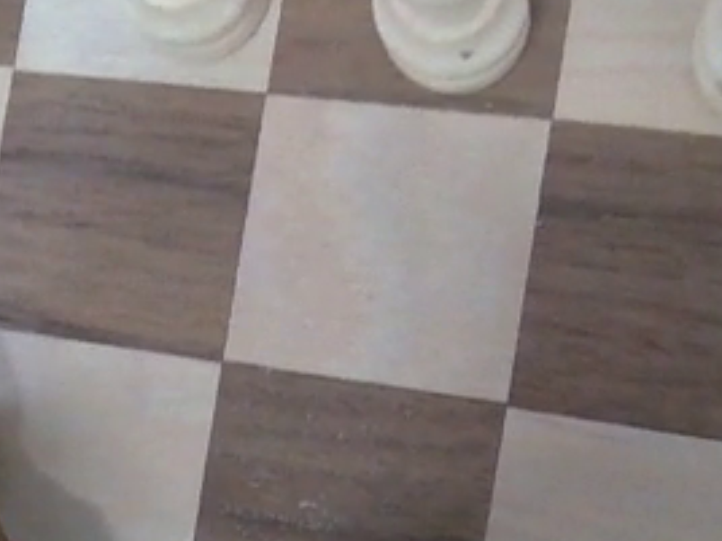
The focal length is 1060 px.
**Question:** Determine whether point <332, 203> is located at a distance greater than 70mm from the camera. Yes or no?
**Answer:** yes

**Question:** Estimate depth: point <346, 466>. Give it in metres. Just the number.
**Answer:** 0.11

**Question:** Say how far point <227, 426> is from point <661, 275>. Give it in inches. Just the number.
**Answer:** 2

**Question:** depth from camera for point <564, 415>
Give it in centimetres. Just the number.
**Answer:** 11

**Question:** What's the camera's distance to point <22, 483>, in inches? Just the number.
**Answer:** 5

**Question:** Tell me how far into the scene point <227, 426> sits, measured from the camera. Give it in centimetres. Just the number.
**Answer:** 11

